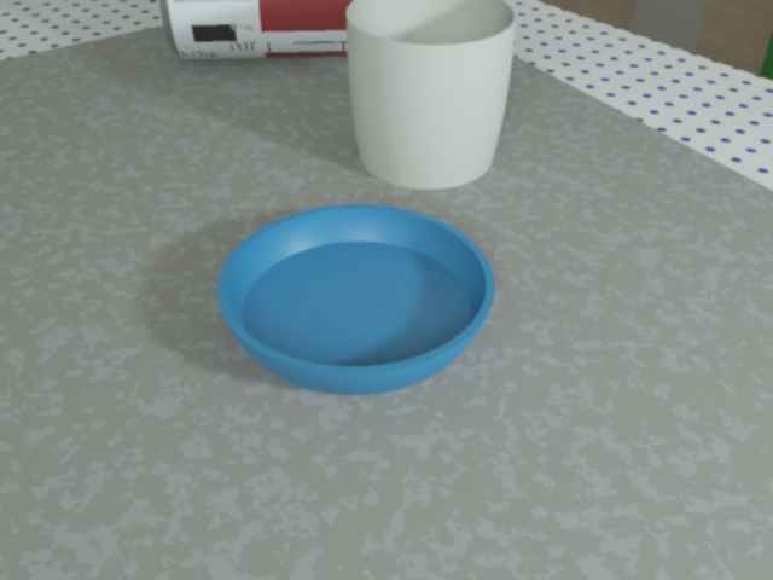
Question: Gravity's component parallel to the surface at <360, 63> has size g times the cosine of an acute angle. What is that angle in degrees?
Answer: 1

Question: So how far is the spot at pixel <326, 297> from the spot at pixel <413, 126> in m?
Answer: 0.087

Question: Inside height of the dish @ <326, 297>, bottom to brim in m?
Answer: 0.012

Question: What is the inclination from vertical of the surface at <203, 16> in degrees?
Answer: 3

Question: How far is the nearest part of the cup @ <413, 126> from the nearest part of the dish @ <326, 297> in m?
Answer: 0.037

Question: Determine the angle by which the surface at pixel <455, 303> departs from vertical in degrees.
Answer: 90

